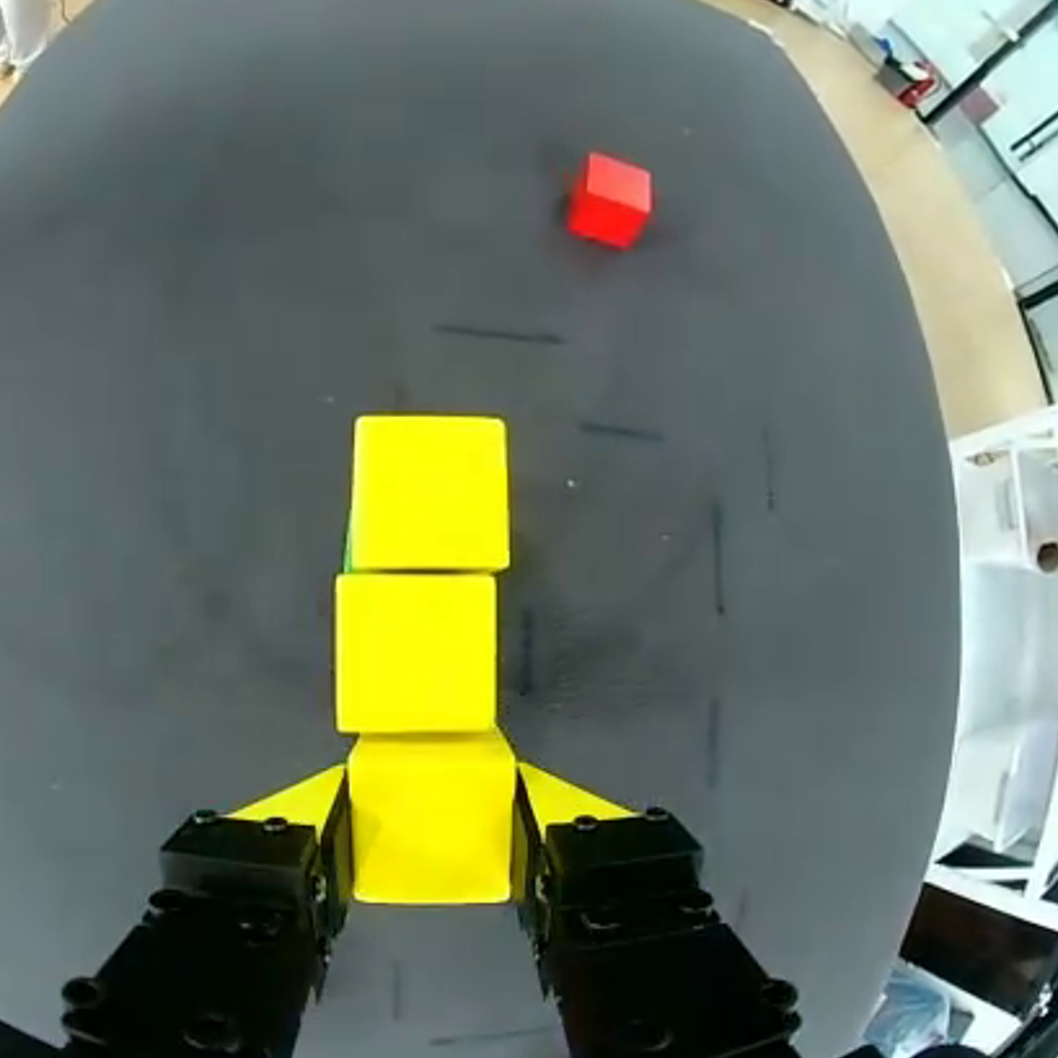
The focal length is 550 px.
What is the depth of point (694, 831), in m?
0.196
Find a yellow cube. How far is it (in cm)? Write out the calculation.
Position in the image: (430, 474)
Edges: (353, 494), (508, 494)
Size in pixels = 508 - 353 = 155 px
Real size ≈ 3.0 cm
Distance = focal length · real size / size in pixels = 550 · 3.0 / 155 = 10.6 cm
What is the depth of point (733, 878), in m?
0.196
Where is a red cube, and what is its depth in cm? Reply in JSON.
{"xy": [609, 210], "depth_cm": 19.2}
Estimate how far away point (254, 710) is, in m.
0.181
